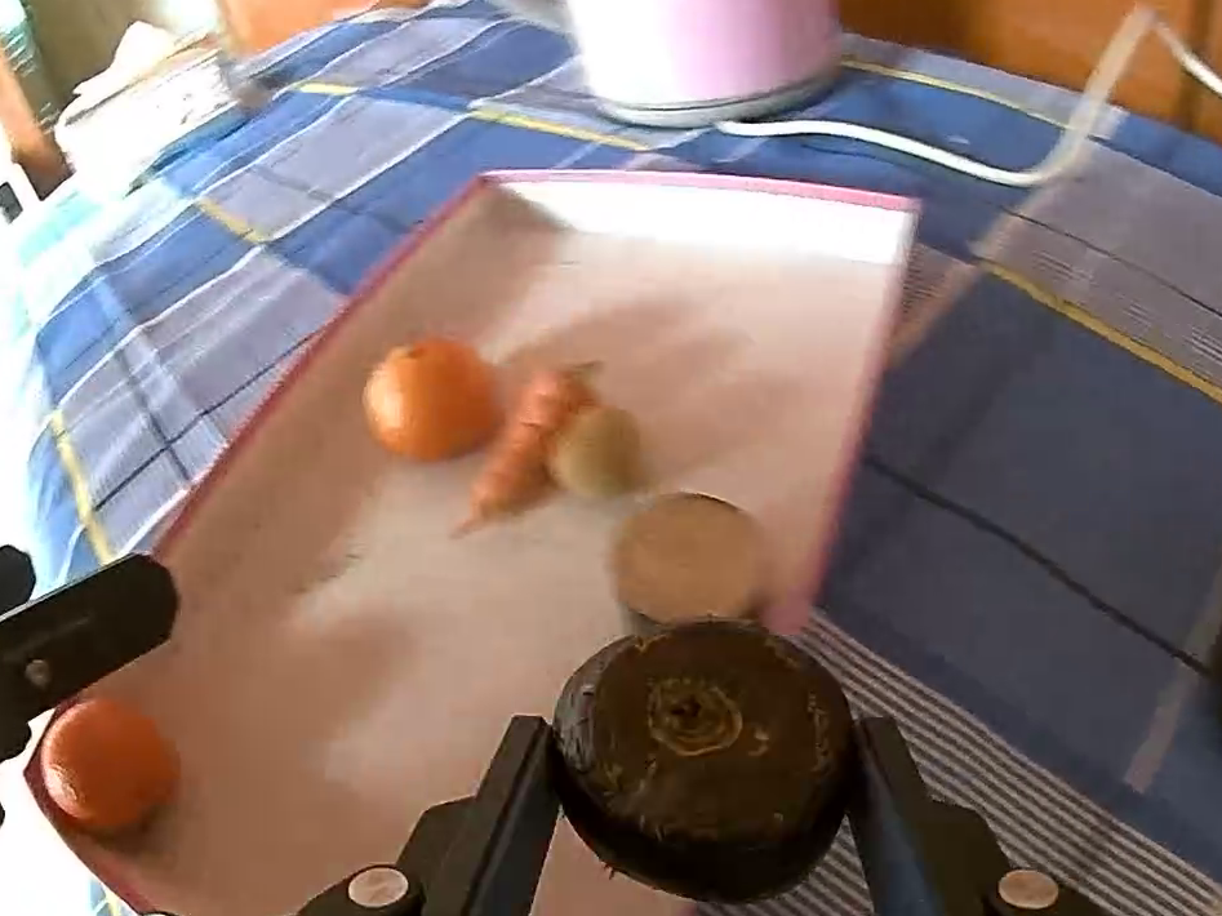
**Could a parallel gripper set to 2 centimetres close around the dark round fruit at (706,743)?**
No.

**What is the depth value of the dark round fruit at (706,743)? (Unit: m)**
Its depth is about 0.11 metres.

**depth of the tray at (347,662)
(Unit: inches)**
Close to 8 inches.

